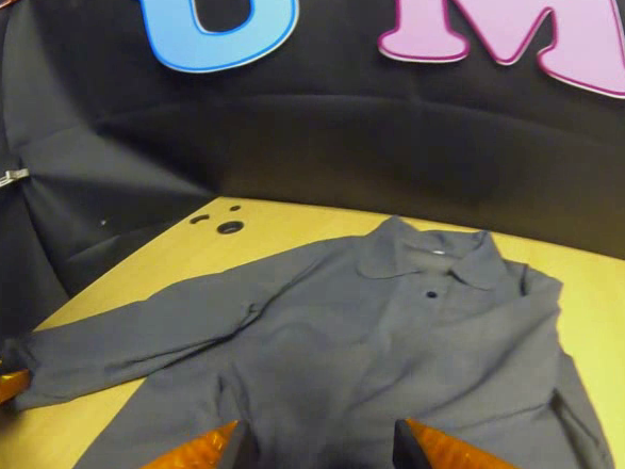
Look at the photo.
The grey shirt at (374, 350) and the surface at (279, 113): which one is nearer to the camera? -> Closer: the grey shirt at (374, 350)
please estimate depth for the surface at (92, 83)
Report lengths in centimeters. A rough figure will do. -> The camera is 63 centimeters from the surface at (92, 83).
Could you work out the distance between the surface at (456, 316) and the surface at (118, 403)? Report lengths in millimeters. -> approx 418 millimeters
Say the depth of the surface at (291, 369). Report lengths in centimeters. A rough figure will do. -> I'd estimate 30 centimeters.
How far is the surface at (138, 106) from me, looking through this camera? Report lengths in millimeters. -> 654 millimeters.
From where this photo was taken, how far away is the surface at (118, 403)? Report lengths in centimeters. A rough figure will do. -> 29 centimeters.
